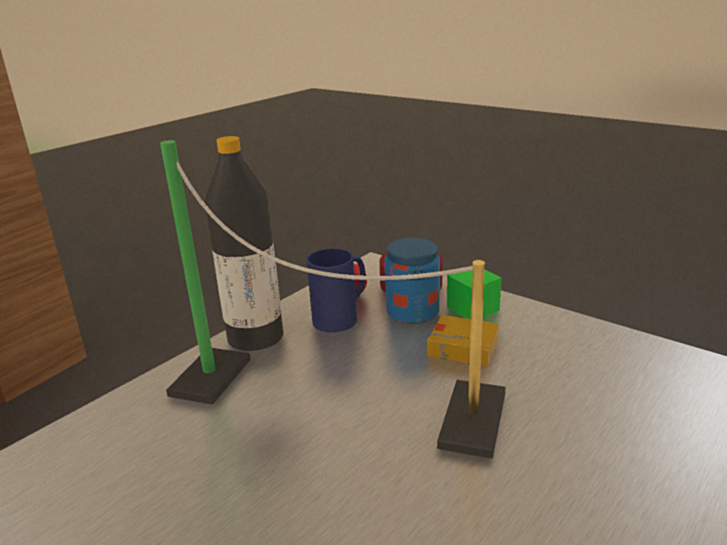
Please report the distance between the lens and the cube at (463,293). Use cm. Roughly 99.5 cm
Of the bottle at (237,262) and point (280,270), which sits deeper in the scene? Point (280,270)
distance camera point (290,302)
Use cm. Roughly 108.9 cm
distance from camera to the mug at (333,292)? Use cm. Roughly 96.1 cm
